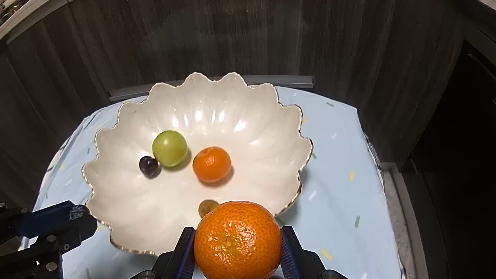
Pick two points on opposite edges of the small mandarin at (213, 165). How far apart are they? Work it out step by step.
Real size ≈ 4.7 cm
Edge pixels: (195, 174), (230, 158)
Size in the image = sqrt((230 - 195)^2 + (174 - 158)^2) = 38 px
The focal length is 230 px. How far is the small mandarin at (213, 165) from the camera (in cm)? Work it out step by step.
Depth = focal length * real size / size in the image = 230 * 4.7 / 38 = 28.4 cm
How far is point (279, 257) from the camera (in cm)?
9.9
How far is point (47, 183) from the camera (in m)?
0.32
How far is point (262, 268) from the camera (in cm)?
9.3
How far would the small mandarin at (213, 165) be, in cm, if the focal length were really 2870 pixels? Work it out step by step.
Depth = focal length * real size / size in the image = 2870 * 4.7 / 38 = 355.0 cm
